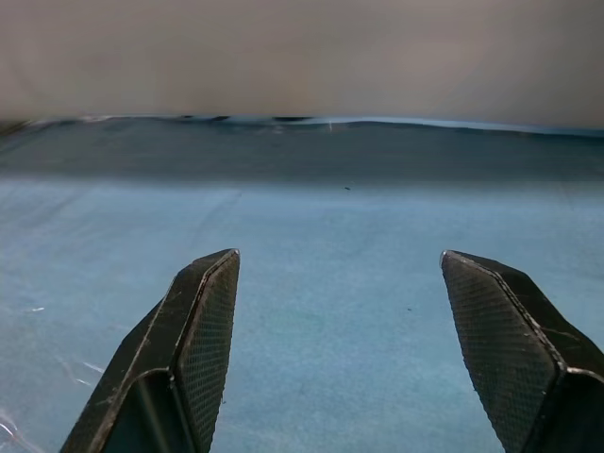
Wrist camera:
Work out how far the spot at pixel (410, 246) is from the camera's viewpoint.
284 millimetres.

The spot at pixel (291, 229) — depth?
325 millimetres.

Which has the larger distance to the camera, the spot at pixel (302, 264) or the spot at pixel (112, 236)?
The spot at pixel (112, 236).

How far is the spot at pixel (427, 199) from the spot at pixel (291, 229)?
126 millimetres.

Say which is nearer to the lens: the spot at pixel (397, 117) or the spot at pixel (14, 293).
The spot at pixel (14, 293).

Please tell me the depth of the spot at pixel (427, 199) as seen from the camera.
336 millimetres.

